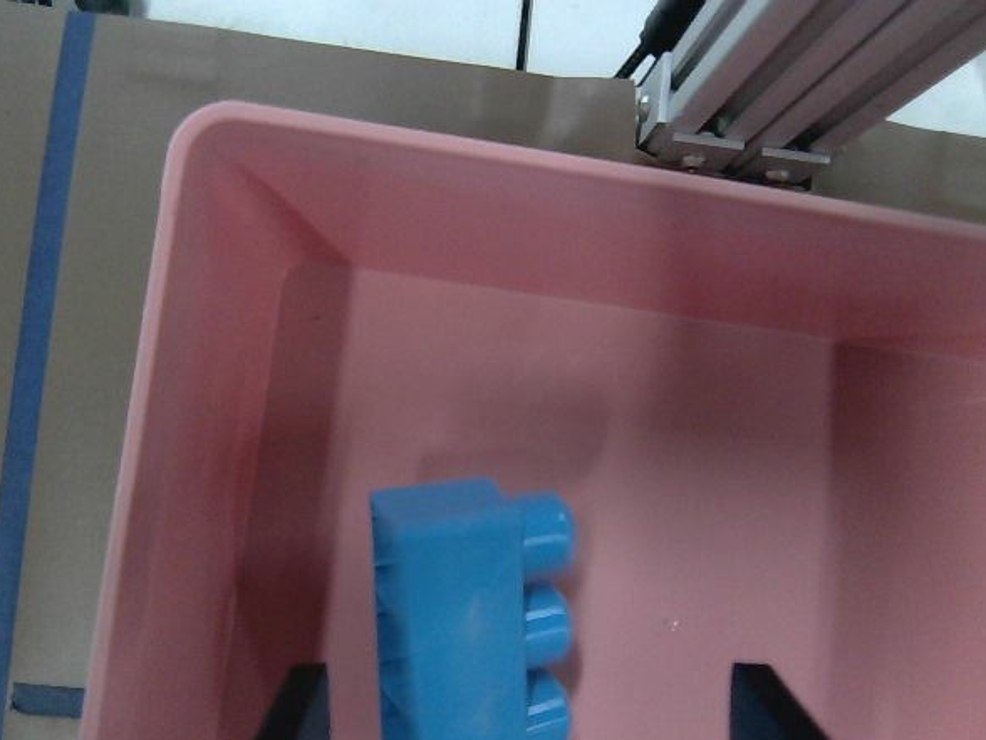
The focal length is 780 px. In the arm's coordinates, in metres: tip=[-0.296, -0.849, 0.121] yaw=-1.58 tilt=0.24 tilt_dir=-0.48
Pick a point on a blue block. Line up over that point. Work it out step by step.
Blue block: at (470, 620)
Going straight down, the gripper lands at: (495, 623)
Error right in the picture ≈ -0.007 m
Error up in the picture ≈ 0.001 m
Picture right, in the arm's axes = (cos(yaw), sin(yaw)) = (cos(-1.58), sin(-1.58)) = (-0.009, -1.000)
Picture up, in the arm's axes = (-sin(yaw), cos(yaw)) = (1.000, -0.009)
Move = error right × picture right + error up × picture up = -0.007 × (-0.009, -1.000) + 0.001 × (1.000, -0.009) = (0.001, 0.007) m
Goal = tip + move = (-0.296, -0.849) + (0.001, 0.007) = (-0.295, -0.842) m
Distance to move = √(0.001² + 0.007²) = 0.007 m
Already lined up (within 0.02 m)? 0.007 < 0.02, so yes
